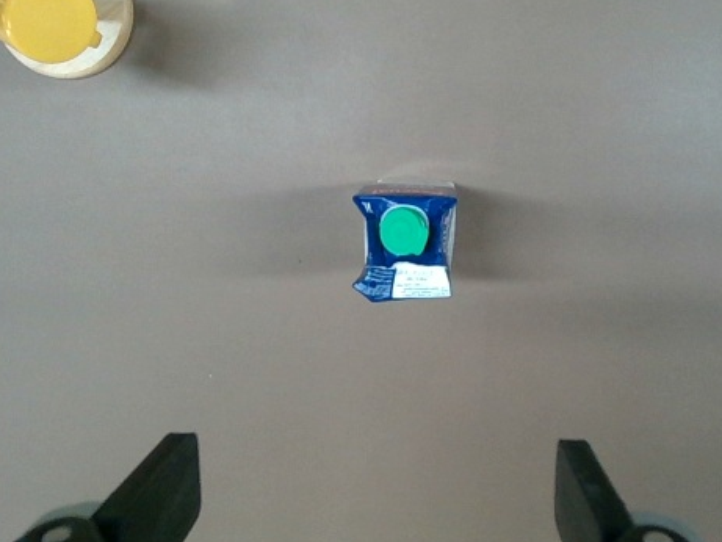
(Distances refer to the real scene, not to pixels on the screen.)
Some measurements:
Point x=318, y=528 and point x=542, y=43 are 54.9 centimeters apart.
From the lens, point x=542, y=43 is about 54.6 centimeters away.
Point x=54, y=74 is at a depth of 59.1 centimeters.
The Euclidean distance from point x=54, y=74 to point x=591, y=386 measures 60.6 centimeters.
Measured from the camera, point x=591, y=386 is 60.4 centimeters away.
